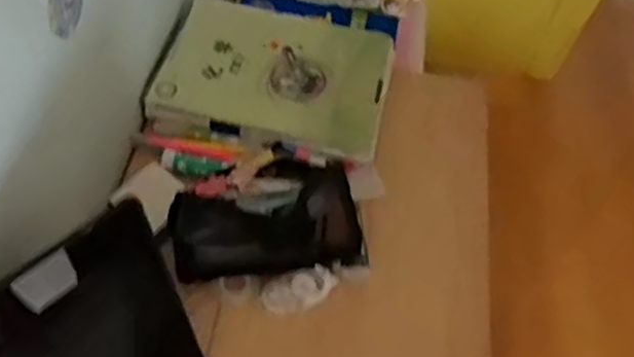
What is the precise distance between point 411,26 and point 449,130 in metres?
0.547

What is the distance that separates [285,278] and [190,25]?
393 millimetres

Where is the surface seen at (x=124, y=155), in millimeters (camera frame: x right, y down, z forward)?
(-239, -28, 811)

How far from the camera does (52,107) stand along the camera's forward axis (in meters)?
0.742

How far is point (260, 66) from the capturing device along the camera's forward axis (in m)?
0.899

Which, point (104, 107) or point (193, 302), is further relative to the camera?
point (104, 107)

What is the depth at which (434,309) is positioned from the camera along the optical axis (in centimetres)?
78.4

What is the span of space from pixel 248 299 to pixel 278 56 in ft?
1.145

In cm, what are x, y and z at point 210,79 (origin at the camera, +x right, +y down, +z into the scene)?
(-14.2, -13.1, 86.9)

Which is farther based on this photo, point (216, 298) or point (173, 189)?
point (173, 189)

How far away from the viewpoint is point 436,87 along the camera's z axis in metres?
0.887

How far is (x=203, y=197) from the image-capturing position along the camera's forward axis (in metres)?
0.700

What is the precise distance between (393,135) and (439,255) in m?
0.153

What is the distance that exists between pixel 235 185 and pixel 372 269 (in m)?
0.185

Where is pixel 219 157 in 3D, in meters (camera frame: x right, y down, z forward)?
(-0.121, -0.026, 0.818)

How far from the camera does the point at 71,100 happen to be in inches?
29.96

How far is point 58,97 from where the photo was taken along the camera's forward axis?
74.7cm

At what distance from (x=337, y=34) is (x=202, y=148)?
25.4cm

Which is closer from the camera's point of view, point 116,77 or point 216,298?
point 216,298

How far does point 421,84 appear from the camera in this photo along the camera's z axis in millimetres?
882

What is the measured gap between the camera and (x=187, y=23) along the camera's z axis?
0.907 metres

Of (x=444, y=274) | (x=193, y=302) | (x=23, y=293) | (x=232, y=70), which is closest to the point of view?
(x=23, y=293)

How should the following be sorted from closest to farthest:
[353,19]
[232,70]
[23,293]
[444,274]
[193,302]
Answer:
[23,293], [193,302], [444,274], [232,70], [353,19]
